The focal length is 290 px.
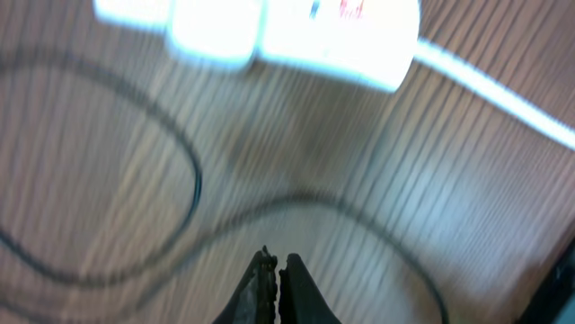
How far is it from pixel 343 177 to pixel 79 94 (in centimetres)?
21.0

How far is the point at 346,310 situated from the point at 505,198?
0.168 metres

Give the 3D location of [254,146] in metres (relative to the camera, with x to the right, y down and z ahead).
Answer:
(-0.023, -0.011, 0.227)

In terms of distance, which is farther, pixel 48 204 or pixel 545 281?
pixel 545 281

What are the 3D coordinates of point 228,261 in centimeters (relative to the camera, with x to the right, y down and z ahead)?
(-4.7, 8.4, 24.3)

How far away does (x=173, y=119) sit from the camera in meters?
0.220

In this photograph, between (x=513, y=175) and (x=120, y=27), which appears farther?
(x=513, y=175)

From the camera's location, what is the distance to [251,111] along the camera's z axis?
0.223m

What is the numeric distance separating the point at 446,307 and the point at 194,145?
0.264m

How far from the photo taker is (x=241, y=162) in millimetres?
229

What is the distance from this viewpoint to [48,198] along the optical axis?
226 millimetres

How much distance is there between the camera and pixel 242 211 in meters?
0.236

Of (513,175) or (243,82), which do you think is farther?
(513,175)

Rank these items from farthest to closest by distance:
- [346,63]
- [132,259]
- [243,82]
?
[132,259] > [243,82] > [346,63]

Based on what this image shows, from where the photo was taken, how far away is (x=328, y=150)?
0.231 m

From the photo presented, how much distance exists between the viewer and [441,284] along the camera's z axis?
0.259 metres

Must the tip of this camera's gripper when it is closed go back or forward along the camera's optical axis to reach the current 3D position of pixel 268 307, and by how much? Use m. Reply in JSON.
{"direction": "back", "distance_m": 0.034}

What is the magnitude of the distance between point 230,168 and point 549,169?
267mm

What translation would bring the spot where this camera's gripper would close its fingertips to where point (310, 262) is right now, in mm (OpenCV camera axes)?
(22, 52, 153)

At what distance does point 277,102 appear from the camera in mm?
222

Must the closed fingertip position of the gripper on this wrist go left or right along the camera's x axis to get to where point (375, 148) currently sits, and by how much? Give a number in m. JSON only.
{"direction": "right", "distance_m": 0.073}

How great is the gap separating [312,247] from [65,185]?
0.665 ft

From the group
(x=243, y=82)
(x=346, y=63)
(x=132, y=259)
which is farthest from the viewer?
(x=132, y=259)

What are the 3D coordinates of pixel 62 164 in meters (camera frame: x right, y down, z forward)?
(-0.171, 0.003, 0.222)

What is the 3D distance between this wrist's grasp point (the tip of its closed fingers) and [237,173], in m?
0.143

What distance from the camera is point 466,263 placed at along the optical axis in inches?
10.08

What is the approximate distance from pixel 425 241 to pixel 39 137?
0.320m
